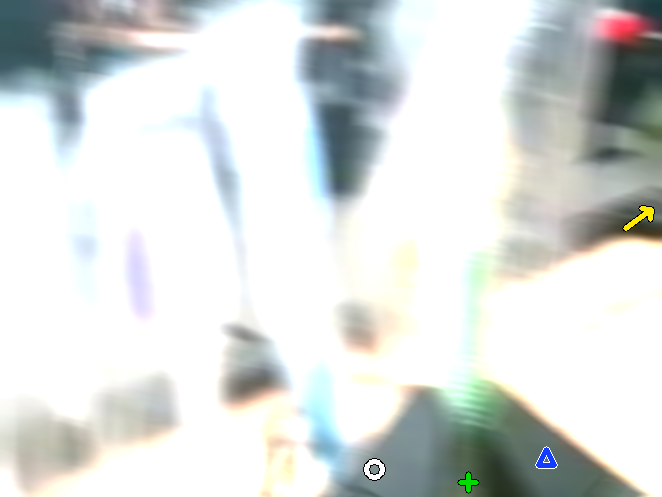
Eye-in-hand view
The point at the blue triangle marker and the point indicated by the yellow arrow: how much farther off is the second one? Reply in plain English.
My estimate is 25.7in.
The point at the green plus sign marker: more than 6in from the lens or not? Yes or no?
No
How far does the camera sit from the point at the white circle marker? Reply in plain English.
Roughly 3.0in.
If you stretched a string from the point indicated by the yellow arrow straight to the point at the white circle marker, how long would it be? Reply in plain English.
That's roughly 29.0in.
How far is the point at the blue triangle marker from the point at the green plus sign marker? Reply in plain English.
Looks like 0.7in.
